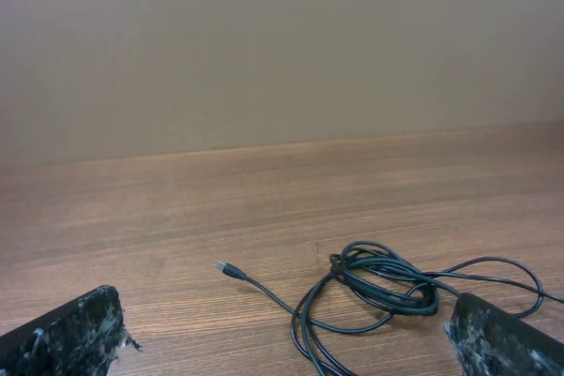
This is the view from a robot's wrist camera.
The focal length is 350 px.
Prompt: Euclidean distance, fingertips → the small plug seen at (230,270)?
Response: Estimated at 25.3 centimeters.

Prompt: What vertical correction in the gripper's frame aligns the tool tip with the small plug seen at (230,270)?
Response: You'd move 15.1 centimeters down.

